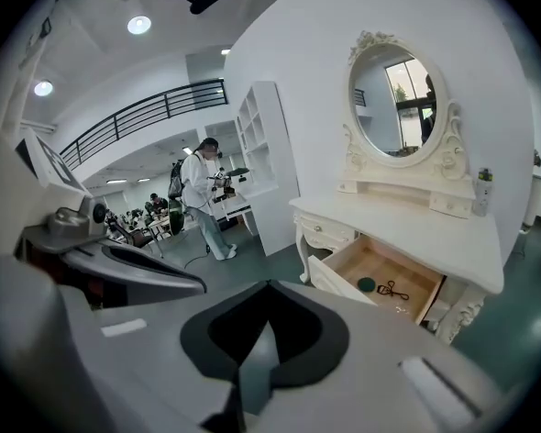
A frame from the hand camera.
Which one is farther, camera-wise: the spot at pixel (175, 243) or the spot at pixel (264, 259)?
spot at pixel (175, 243)
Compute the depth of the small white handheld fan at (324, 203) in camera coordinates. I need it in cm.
No small white handheld fan visible
